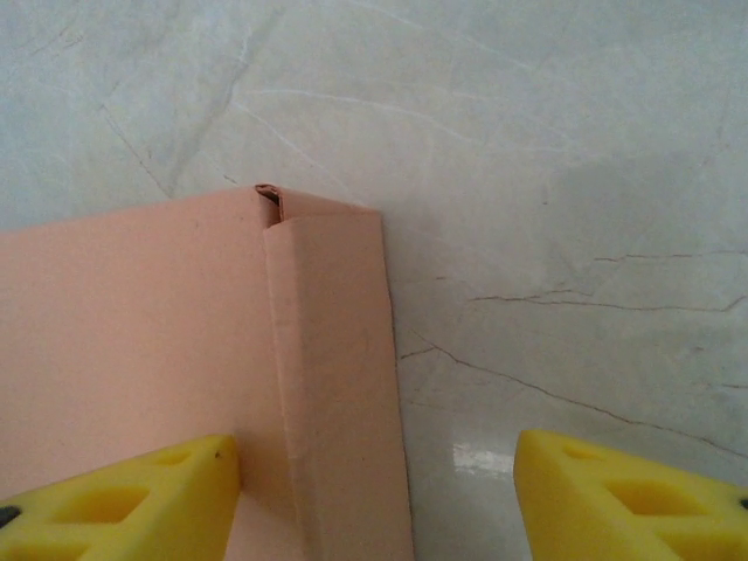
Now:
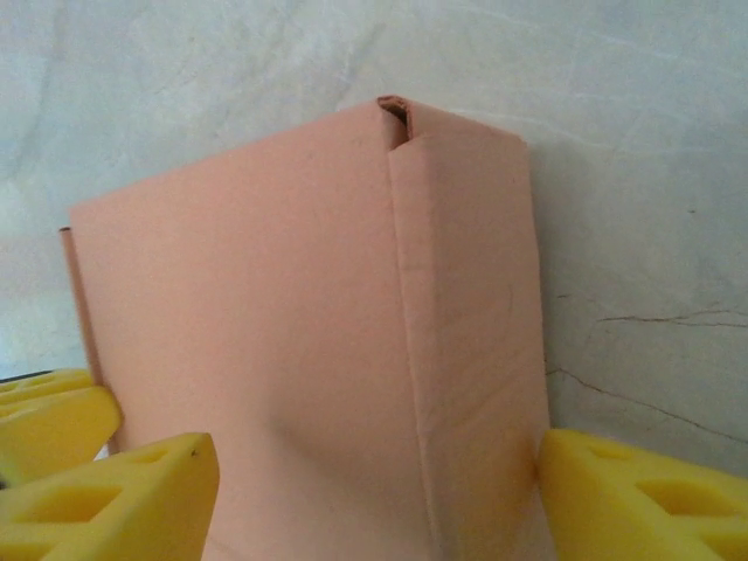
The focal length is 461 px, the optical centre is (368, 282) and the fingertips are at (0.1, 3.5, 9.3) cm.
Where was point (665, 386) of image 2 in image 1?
[520, 359]
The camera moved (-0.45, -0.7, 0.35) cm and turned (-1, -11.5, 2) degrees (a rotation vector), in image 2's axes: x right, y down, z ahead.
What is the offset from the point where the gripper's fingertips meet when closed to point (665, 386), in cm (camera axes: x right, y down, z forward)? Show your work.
In image 1: (520, 359)
Lens distortion: small
Without the rotation = (520, 359) rotated by (1, 11.5, -2) degrees = (634, 350)
Disparity in y = 350 - 386 = -36 px
Pixels from centre = 350 - 282 = 68 px
Depth = (focal length * move down - pixels from centre * move ahead) / disparity = (461 * (-0.7) - 68 * 0.35) / (-36) = (-322.7 - 23.8) / (-36) = -346.5 / (-36) = 9.6 cm
Right of the camera = (x - centre x) * depth / focal length = (665 - 368) * 9.6 / 461 = 6.2 cm
Down from the camera = (y - centre y) * depth / focal length = (386 - 282) * 9.6 / 461 = 2.2 cm
From the fingertips = (right, down, depth) - fingertips = (6.2, 2.2, 9.6) - (0.1, 3.5, 9.3) = (6.1, -1.3, 0.3) cm
Would the fingertips close on that exact spot? no
